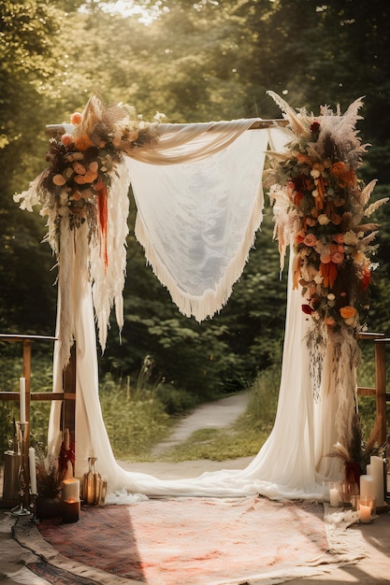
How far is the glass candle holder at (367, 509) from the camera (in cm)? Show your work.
Endpoints: (364, 496), (365, 523)
Physical span ≈ 14.1 cm
Span in the image = √((365 − 364)² + (523 − 496)²) = 27 px
Focal length ≈ 780 px
Depth = focal length × physical span / span in the image = 780 × 14.1 / 27 = 407.3 cm
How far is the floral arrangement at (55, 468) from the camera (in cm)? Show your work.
Endpoints: (73, 430), (39, 497)
Physical span ≈ 40.1 cm
Span in the image = √((73 − 39)² + (497 − 430)²) = 75 px
Depth = focal length × physical span / span in the image = 780 × 40.1 / 75 = 417.0 cm
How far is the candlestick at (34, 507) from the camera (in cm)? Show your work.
Endpoints: (34, 494), (34, 524)
Physical span ≈ 15.5 cm
Span in the image = 524 − 494 = 30 px
Depth = focal length × physical span / span in the image = 780 × 15.5 / 30 = 403.0 cm
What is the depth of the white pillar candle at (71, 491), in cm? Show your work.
Endpoints: (70, 478), (70, 502)
Physical span ≈ 12.8 cm
Span in the image = 502 − 478 = 24 px
Depth = focal length × physical span / span in the image = 780 × 12.8 / 24 = 416.0 cm
